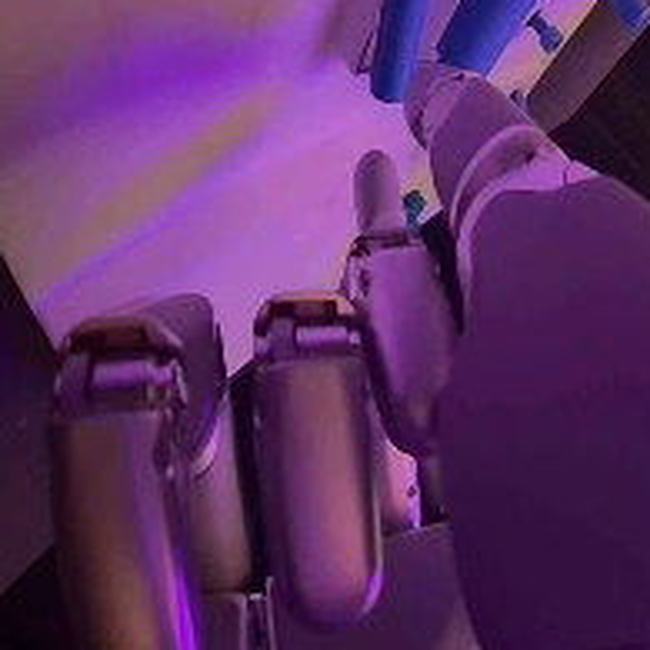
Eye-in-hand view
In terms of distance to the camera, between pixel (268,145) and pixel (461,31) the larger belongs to pixel (268,145).
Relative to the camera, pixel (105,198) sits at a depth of 128 mm.
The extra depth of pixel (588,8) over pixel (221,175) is 98 mm.
